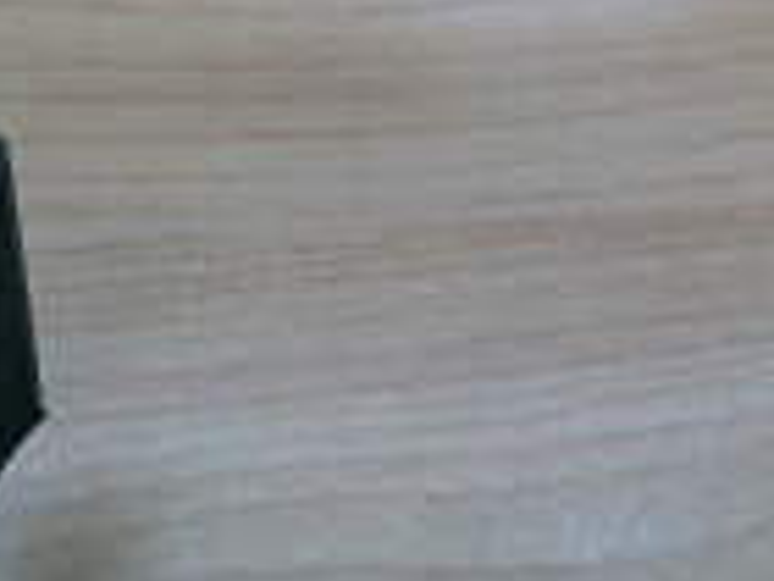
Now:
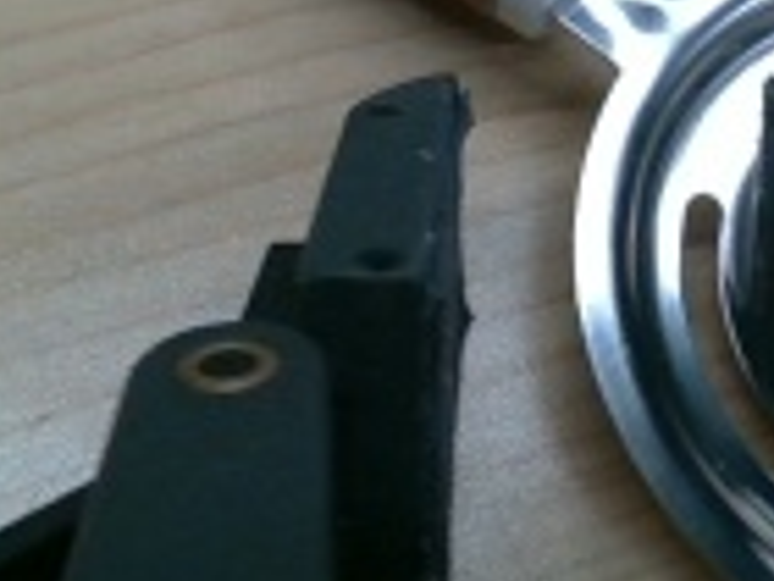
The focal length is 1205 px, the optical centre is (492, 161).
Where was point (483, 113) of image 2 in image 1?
out of view
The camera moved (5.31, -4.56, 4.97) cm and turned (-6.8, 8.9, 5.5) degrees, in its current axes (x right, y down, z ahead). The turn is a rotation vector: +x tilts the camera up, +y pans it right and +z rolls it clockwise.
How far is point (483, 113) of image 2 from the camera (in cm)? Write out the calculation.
Same point in image 1: out of view, so can't triangulate
Depth by eye ≈ 12.2 cm
